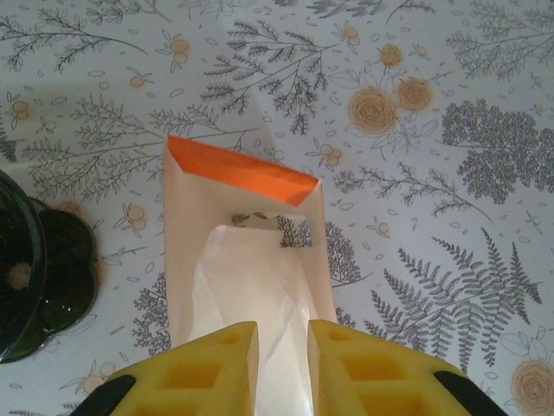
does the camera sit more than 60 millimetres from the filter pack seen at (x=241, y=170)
Yes

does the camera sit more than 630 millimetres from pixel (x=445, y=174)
No

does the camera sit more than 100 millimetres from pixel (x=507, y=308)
Yes

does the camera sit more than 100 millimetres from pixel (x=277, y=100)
Yes

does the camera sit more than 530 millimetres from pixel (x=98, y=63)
No

